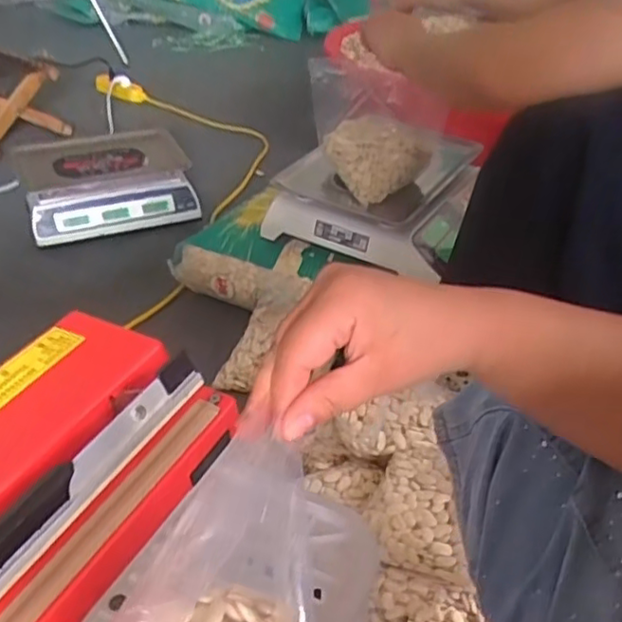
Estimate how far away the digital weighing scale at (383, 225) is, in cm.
106.9
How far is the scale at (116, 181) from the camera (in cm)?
140.1
